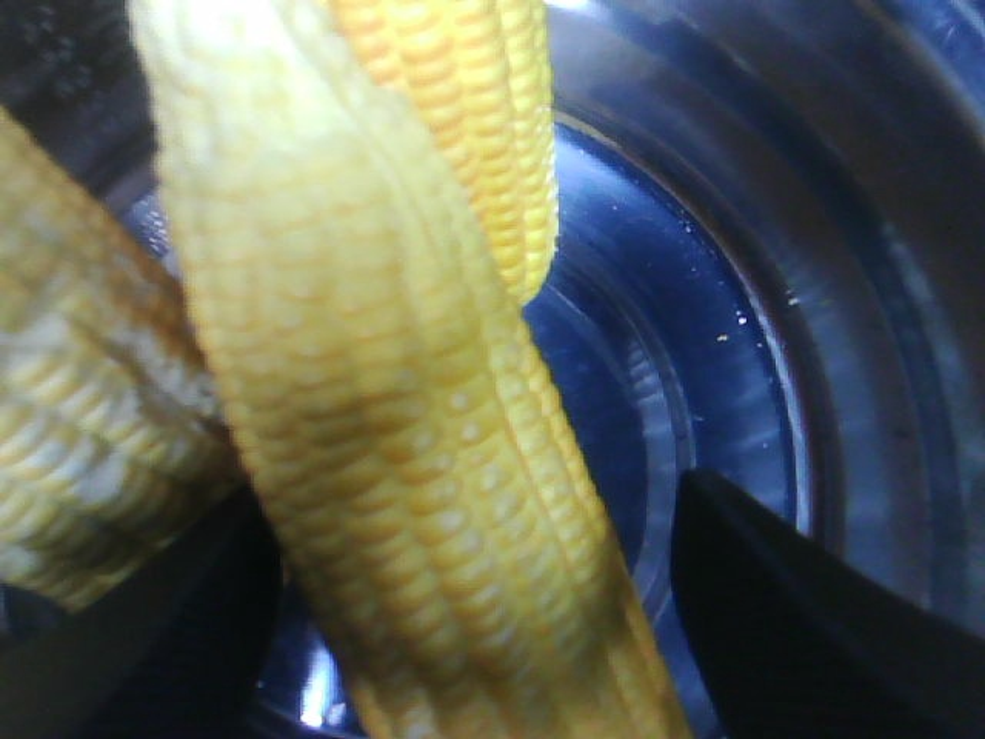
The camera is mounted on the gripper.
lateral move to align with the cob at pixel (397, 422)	0.4 inches to the left
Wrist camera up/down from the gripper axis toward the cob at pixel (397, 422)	up
